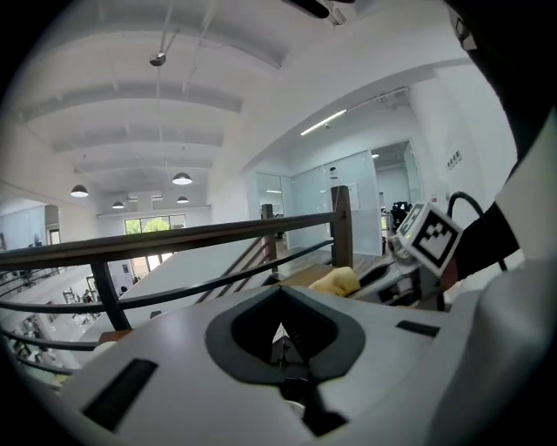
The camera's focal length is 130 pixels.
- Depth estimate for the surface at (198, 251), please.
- 166.8 centimeters
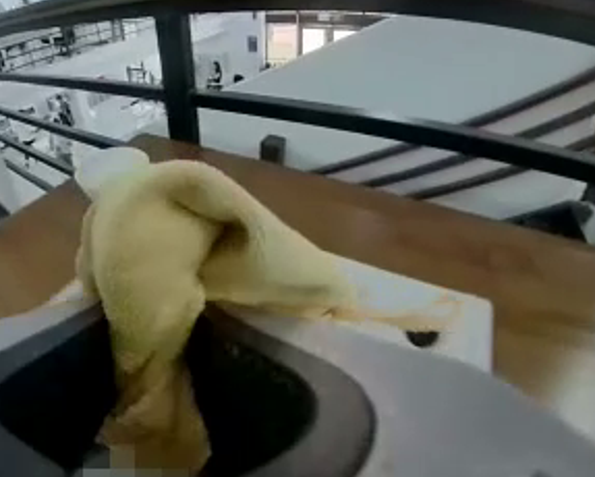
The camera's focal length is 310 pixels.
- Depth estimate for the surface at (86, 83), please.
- 59.4 centimeters
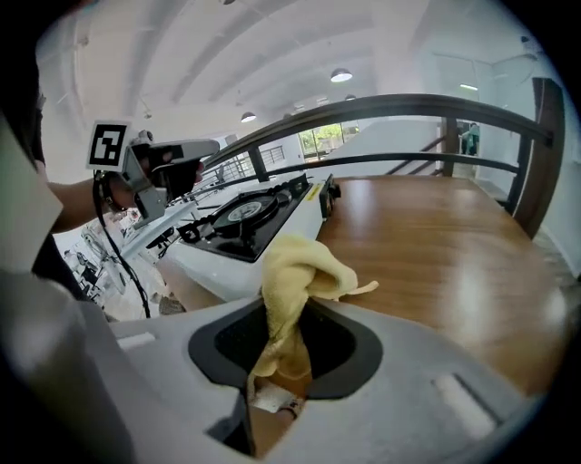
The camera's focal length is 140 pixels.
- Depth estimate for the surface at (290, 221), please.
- 18.6 centimeters
